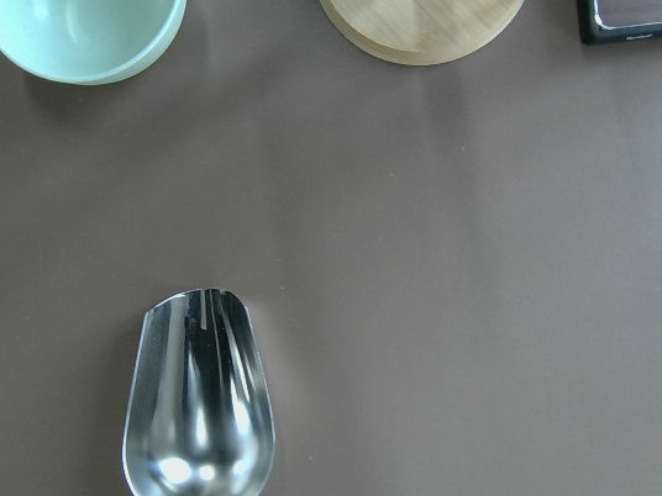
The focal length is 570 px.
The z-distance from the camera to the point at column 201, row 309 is 0.369 m.
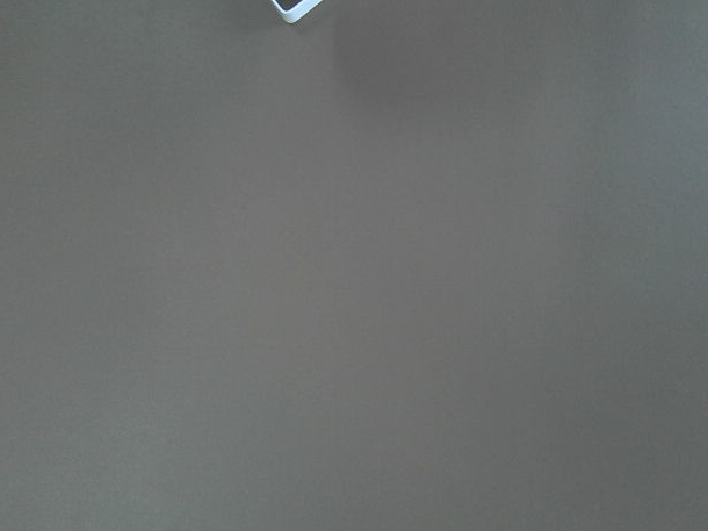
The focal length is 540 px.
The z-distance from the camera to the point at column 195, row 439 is 0.348 m.
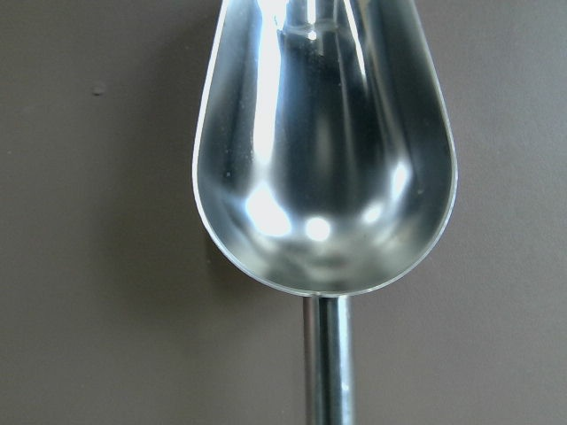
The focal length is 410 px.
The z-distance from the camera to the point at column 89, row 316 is 0.195 m.
